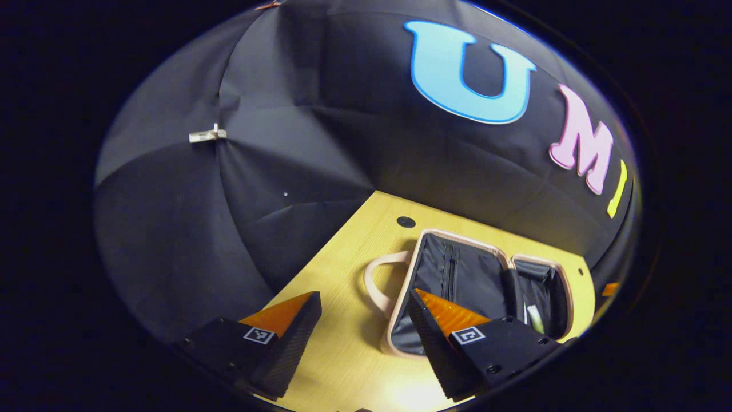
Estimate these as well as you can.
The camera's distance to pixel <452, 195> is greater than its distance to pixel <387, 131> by eight centimetres.
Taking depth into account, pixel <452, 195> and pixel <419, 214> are thirteen centimetres apart.
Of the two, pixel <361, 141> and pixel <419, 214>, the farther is pixel <419, 214>.
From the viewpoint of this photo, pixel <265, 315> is nine centimetres away.
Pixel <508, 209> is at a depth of forty-five centimetres.
